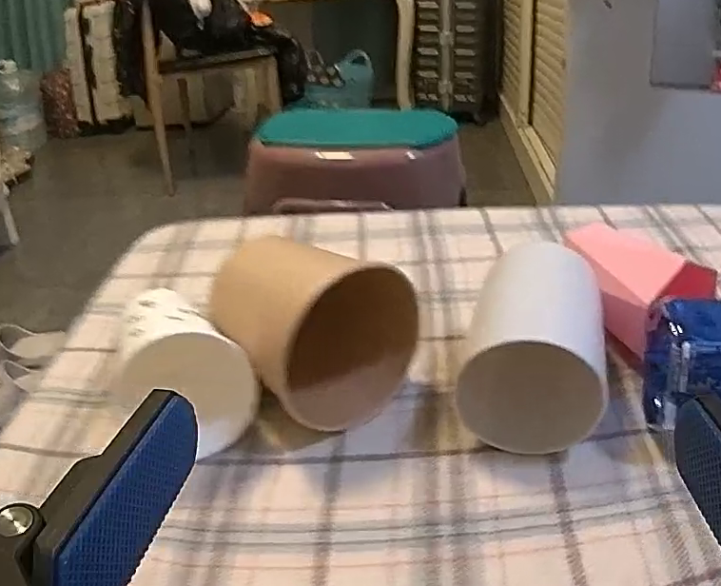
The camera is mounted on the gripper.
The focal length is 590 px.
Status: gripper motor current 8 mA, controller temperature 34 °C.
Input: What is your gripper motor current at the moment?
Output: My gripper motor current is 8 mA.
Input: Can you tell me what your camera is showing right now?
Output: Several cup-like containers lie on their sides on a table with a plaid cloth, next to a pink object and a shiny blue item, with a stool and a chair in the room behind.
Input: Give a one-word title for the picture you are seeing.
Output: Cups
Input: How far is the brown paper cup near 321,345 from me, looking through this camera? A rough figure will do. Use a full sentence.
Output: The range from the camera to the brown paper cup near 321,345 is 34 cm.
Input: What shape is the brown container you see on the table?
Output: Roughly cylindrical, open at one end
